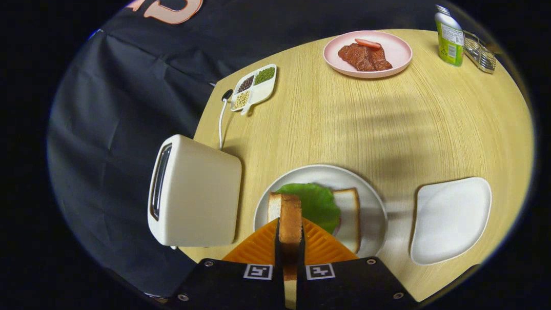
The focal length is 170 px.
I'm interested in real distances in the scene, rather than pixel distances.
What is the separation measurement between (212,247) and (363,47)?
642 millimetres

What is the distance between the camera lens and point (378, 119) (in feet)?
0.766

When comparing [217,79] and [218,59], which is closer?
[218,59]

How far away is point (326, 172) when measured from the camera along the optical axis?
0.237 meters

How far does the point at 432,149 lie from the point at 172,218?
1.332 ft

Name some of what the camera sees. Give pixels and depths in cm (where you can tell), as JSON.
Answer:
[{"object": "pink plate", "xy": [368, 54], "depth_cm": 24.2}, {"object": "counter", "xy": [393, 116], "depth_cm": 21.9}, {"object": "round white plate", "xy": [368, 192], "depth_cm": 19.4}, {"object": "toaster", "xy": [194, 192], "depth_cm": 24.2}, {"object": "small wire rack", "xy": [480, 52]}, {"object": "leafy greens", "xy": [317, 203], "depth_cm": 20.1}]

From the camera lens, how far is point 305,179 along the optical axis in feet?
0.847

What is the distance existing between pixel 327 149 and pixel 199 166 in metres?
0.215

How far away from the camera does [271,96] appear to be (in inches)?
16.06

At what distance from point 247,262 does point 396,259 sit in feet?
0.721

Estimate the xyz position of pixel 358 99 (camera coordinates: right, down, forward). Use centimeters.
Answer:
(15.1, -11.9, 26.7)

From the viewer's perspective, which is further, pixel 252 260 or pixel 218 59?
pixel 218 59

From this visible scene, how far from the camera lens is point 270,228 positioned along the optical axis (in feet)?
0.413

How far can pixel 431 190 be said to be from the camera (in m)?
0.147

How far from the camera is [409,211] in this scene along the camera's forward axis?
0.164 meters

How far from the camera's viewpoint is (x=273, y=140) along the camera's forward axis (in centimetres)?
35.1

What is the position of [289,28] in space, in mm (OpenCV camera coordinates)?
(36, -537, 449)

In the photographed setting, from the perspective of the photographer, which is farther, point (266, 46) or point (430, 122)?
point (266, 46)
